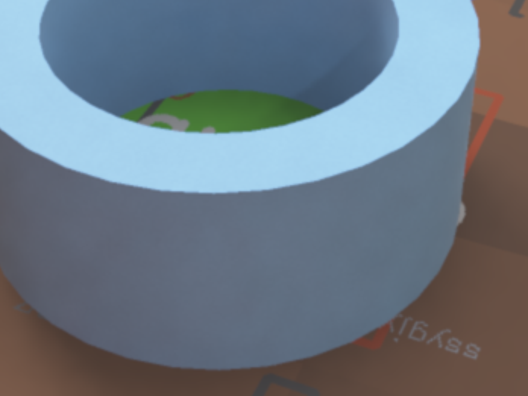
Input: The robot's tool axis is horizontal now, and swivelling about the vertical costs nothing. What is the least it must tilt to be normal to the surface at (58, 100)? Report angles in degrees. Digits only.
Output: 90
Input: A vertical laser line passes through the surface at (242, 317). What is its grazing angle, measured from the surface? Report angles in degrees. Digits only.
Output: 0
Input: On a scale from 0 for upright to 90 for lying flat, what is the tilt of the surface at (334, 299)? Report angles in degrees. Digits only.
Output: 0
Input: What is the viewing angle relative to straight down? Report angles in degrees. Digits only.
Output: 48
